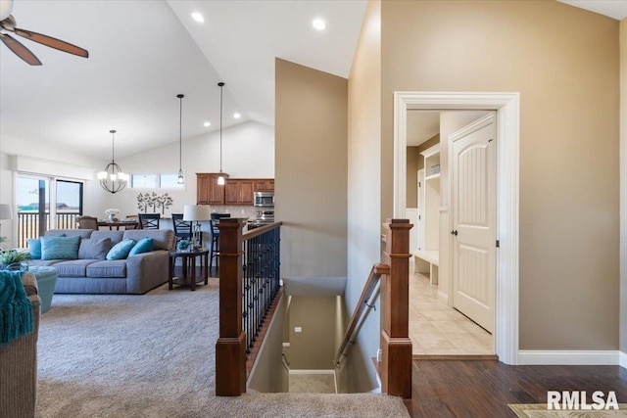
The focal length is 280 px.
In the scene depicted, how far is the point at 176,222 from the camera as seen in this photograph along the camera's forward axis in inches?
271

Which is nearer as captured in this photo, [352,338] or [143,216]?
[352,338]

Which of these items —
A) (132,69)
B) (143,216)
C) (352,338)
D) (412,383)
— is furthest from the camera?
(143,216)

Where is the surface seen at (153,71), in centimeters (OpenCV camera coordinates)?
(-269, -230, 470)

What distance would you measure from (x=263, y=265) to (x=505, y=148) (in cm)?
258

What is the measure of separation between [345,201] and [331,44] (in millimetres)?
2045

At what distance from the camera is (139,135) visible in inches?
273

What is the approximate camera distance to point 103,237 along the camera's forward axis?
4.68 m

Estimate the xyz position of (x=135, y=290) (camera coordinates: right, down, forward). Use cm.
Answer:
(-256, 117, 404)

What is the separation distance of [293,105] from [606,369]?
14.0 ft

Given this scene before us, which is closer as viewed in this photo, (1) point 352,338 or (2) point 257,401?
(2) point 257,401

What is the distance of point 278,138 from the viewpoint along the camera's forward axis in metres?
4.11

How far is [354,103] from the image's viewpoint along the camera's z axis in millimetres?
3627

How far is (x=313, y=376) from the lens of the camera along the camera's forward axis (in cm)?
494

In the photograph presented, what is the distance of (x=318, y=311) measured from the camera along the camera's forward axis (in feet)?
16.1

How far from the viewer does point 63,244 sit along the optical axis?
14.7 ft

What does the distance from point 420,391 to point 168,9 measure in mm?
4820

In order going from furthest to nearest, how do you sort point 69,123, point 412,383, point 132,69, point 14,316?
point 69,123 > point 132,69 > point 412,383 > point 14,316

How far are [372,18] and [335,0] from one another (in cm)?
49

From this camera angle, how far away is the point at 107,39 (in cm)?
381

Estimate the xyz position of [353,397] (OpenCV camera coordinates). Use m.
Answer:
(0.25, 1.19, 1.76)

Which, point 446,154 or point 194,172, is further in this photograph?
point 194,172

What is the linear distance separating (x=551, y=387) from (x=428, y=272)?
3757mm
